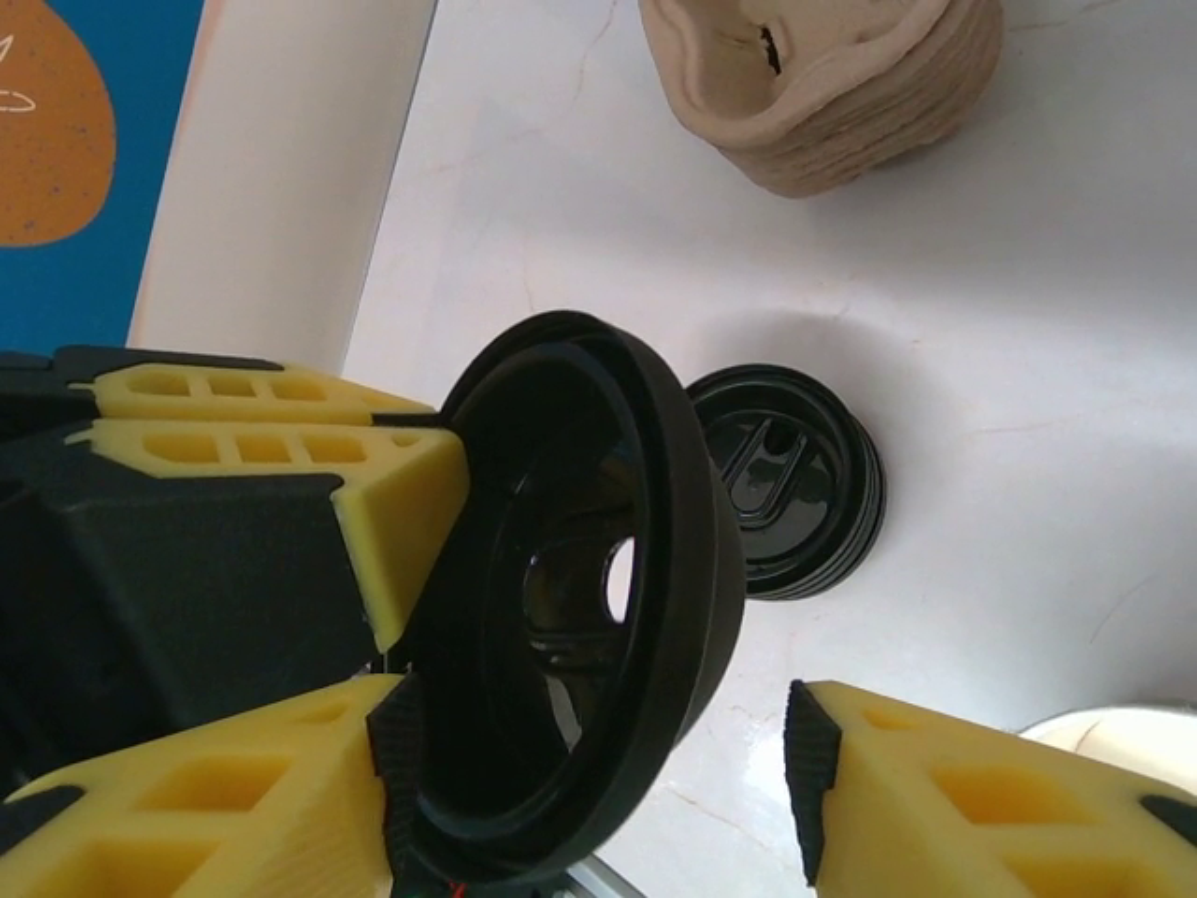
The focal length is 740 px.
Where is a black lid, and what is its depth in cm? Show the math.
Pixel: (795, 459)
Edges: (766, 364), (831, 585)
Size in the image = √((831 − 766)² + (585 − 364)²) = 230 px
True size ≈ 8.8 cm
Distance from the camera = focal length × true size ÷ size in the image = 740 × 8.8 ÷ 230 = 28.3 cm
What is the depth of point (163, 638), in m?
0.104
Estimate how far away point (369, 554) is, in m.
0.118
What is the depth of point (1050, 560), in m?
0.262
